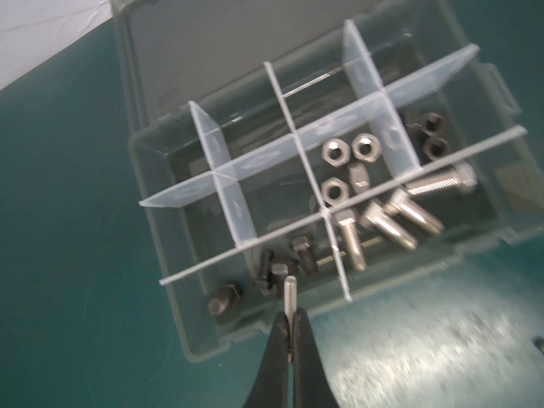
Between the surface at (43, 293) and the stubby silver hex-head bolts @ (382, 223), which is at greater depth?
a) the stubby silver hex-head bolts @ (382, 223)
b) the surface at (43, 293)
b)
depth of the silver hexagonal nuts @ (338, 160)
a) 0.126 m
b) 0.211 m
b)
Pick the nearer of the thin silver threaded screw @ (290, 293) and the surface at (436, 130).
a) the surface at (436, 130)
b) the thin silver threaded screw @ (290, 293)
b)
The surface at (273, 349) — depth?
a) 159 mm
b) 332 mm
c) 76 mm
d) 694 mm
c)
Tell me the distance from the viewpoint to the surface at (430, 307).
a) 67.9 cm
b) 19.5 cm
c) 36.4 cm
b)
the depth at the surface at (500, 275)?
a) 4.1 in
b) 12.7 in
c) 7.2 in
c)
